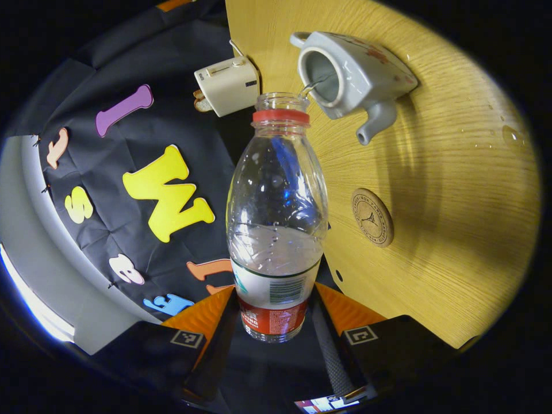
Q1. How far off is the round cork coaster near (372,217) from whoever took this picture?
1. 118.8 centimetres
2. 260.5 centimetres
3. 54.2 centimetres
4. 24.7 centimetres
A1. 4

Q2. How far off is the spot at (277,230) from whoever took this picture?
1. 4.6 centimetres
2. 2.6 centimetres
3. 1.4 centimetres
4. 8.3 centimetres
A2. 4

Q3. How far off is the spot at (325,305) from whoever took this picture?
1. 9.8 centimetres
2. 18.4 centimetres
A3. 1

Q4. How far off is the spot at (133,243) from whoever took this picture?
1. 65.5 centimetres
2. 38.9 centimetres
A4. 1

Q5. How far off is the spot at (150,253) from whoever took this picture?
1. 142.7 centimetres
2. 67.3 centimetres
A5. 2

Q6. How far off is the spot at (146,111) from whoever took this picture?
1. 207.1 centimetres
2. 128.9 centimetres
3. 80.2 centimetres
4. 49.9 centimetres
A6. 4

